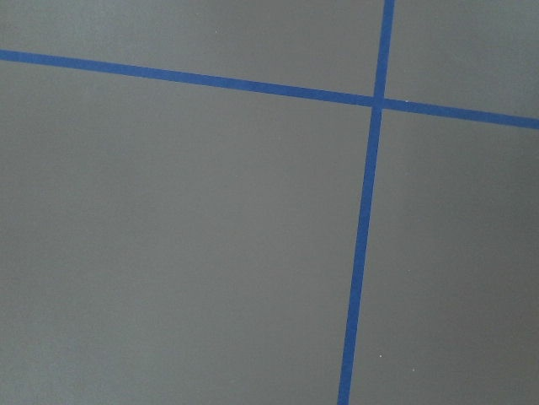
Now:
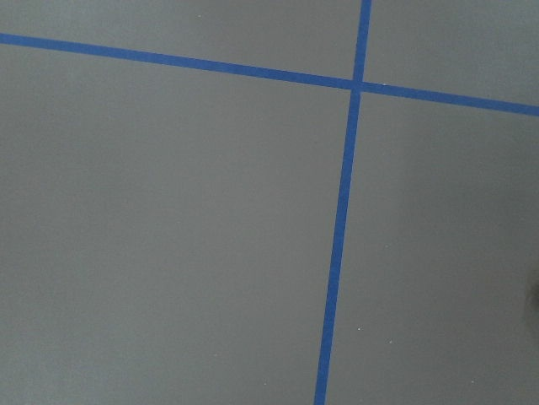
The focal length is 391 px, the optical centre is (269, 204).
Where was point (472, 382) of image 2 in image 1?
out of view
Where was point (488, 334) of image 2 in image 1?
out of view
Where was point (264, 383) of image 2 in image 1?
out of view
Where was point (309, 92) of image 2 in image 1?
[329, 109]
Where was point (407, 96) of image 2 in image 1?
[429, 113]
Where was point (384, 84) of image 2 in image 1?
[406, 101]
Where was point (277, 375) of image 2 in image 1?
out of view
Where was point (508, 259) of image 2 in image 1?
out of view
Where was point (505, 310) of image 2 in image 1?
out of view
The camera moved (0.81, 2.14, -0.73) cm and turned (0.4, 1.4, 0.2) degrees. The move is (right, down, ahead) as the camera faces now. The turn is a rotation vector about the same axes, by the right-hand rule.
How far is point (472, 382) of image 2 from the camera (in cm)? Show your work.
Same point in image 1: out of view, so can't triangulate
Estimated depth: about 37.6 cm
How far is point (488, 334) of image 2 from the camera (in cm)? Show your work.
Same point in image 1: out of view, so can't triangulate
Estimated depth: about 38.0 cm
